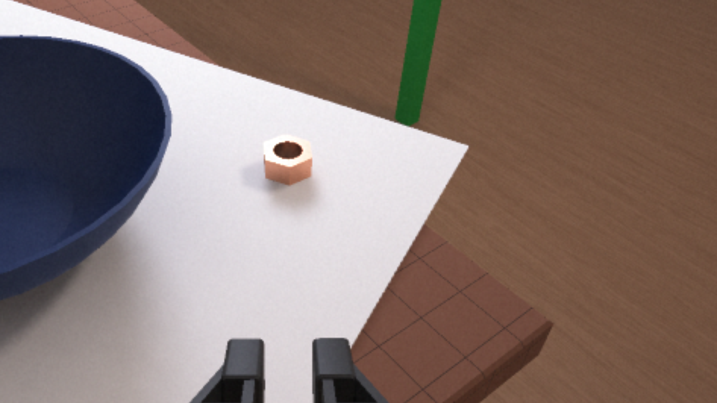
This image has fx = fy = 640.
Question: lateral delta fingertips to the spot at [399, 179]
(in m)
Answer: Roughly 0.063 m right for the spot at [399, 179].

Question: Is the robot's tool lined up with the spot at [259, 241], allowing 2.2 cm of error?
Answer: No.

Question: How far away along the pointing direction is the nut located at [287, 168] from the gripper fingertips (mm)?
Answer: 218 mm ahead.

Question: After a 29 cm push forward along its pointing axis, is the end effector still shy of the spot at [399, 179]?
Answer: No.

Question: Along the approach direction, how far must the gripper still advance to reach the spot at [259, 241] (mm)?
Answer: 183 mm forward.

